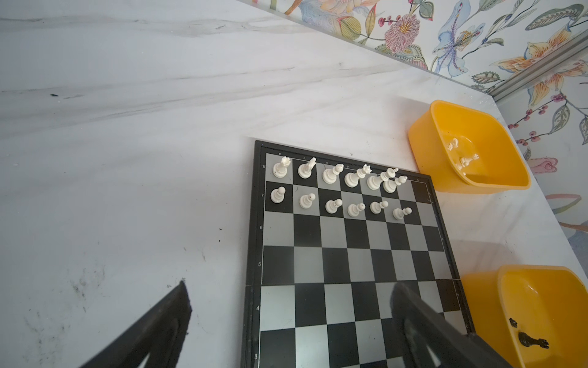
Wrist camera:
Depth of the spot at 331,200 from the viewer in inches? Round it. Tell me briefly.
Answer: 11 inches or so.
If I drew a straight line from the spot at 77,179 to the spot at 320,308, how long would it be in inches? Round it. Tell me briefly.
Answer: approx 11 inches
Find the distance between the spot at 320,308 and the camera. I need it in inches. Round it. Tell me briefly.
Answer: The camera is 9 inches from the spot at 320,308.
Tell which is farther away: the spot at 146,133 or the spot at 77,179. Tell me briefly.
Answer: Farther: the spot at 146,133
